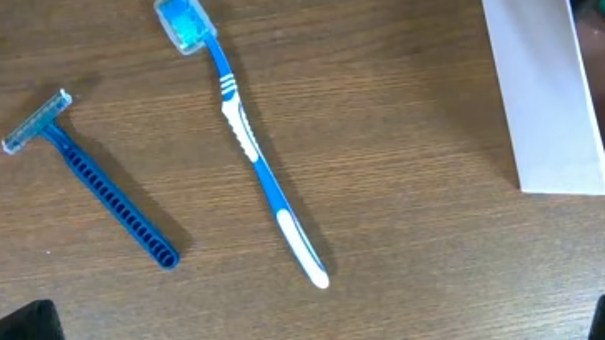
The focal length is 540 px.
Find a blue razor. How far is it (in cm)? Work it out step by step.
Location: (39, 125)
Endpoints: (30, 115), (164, 267)
Size in pixels = sqrt((164 - 30)^2 + (267 - 115)^2) = 203 px
True size: about 11.0 cm
Depth = focal length * true size / size in pixels = 540 * 11.0 / 203 = 29.3 cm
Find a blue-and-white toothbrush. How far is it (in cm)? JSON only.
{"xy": [184, 17], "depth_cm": 30.3}
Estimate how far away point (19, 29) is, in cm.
31.1
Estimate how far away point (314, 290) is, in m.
0.31
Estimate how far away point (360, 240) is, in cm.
31.1
